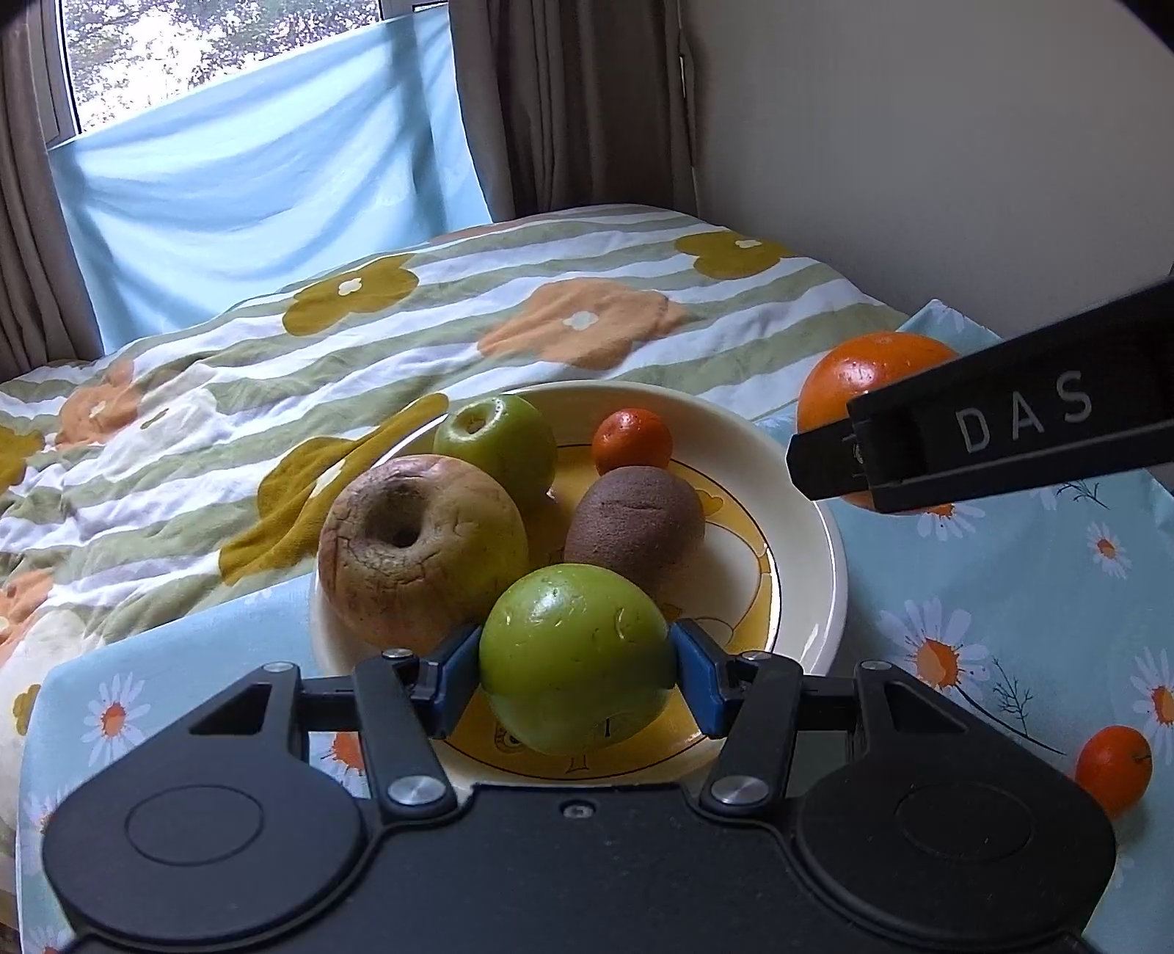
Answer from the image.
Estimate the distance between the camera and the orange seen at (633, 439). Approximately 23.4 cm.
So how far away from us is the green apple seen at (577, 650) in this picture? Approximately 12.0 cm.
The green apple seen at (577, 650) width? Approximately 4.7 cm.
